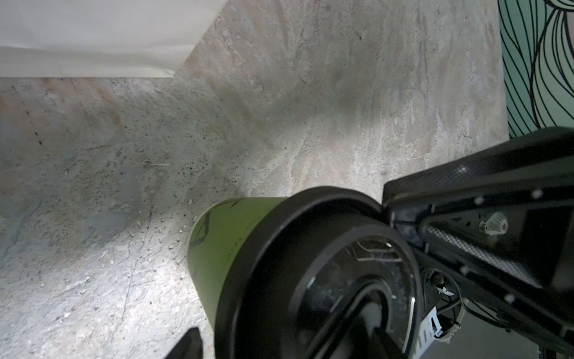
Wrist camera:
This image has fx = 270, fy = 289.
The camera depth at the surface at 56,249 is one hundred forty-two millimetres.
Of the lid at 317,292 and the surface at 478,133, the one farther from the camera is the surface at 478,133.
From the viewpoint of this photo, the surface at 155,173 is one hundred sixty-seven millimetres away.
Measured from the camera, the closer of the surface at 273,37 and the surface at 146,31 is the surface at 146,31.
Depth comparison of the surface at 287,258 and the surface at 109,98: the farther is the surface at 109,98.
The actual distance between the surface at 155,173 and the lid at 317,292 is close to one hundred twenty-eight millimetres.
